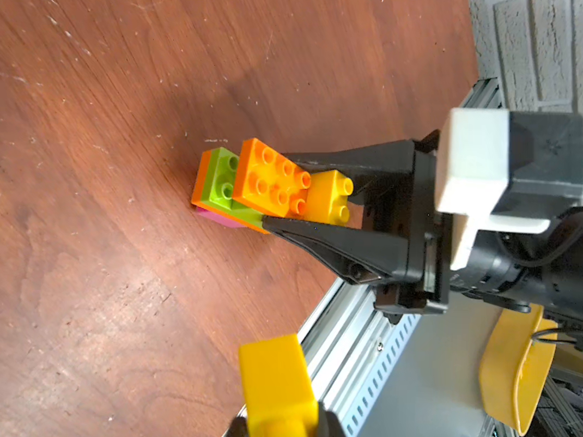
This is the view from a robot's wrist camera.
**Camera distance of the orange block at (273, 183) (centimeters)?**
20.4 centimeters

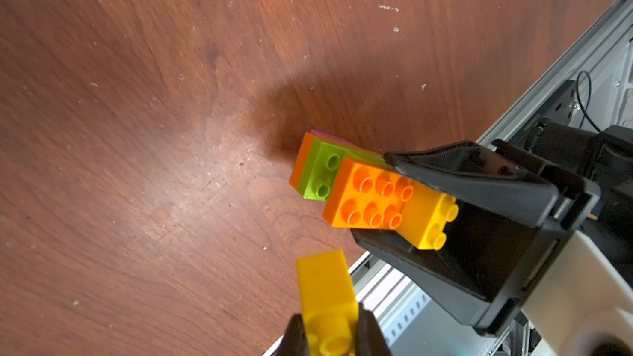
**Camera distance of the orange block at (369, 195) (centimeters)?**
14.2 centimeters

